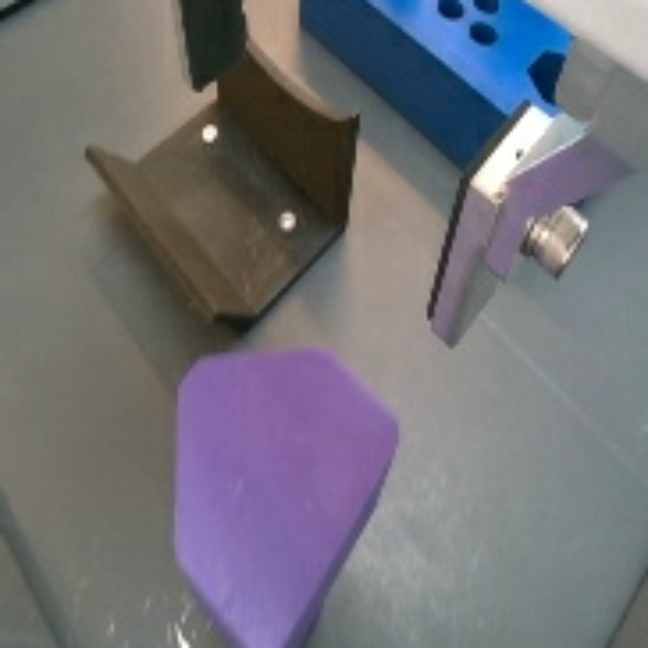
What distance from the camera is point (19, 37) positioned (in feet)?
1.323

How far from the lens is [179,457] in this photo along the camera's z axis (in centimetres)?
13.2

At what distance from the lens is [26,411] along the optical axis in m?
0.291

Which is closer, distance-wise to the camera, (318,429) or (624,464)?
(318,429)

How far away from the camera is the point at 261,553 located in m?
0.125

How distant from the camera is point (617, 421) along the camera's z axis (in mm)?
313

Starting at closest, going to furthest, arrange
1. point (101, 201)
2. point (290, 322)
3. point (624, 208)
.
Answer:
point (290, 322) → point (101, 201) → point (624, 208)

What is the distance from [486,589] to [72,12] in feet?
1.373

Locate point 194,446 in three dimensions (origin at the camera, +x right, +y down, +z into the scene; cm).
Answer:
(-3.1, 2.2, 13.3)

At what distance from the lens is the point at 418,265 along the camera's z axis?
0.345m

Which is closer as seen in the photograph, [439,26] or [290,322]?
[290,322]

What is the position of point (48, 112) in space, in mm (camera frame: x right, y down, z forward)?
(-195, -112, 375)

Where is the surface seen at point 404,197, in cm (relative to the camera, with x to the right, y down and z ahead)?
(5.3, -6.3, 36.6)

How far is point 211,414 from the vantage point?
5.37 inches

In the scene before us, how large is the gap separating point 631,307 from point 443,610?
18.5cm

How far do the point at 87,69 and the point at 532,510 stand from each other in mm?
367

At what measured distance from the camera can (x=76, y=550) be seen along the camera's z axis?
26.6cm

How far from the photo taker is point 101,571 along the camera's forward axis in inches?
10.37

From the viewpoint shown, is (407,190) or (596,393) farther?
(407,190)

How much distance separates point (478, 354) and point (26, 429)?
0.249 m

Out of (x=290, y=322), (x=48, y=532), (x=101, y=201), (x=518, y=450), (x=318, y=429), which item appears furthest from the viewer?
(x=101, y=201)

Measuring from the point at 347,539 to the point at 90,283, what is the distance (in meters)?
0.249
